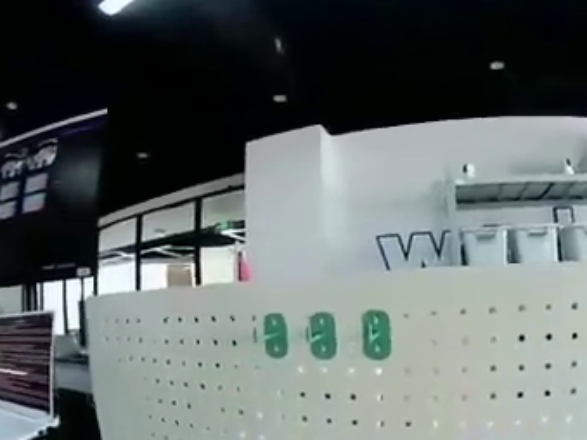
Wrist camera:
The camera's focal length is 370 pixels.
> Who's farther from the camera here, the spot at 444,326 or the spot at 483,174? Answer in JSON.
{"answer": "spot at 483,174"}
> Who's farther from the camera here, the spot at 141,278 or the spot at 381,283? Answer in JSON.
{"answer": "spot at 141,278"}
> Who's farther from the camera here, the spot at 321,220 or the spot at 473,200? Answer in JSON.
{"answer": "spot at 321,220"}
> Say whether the spot at 373,222 is located less than 4 m from the camera that shot this. Answer in JSON.
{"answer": true}
> distance the spot at 444,326 and the spot at 141,278
Give it in m. Answer in JSON.
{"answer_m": 4.80}
> Estimate, in the real 3D scene, the distance from the spot at 373,222 to the spot at 381,283. Give it in m. Answer in JSON.
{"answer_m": 2.63}
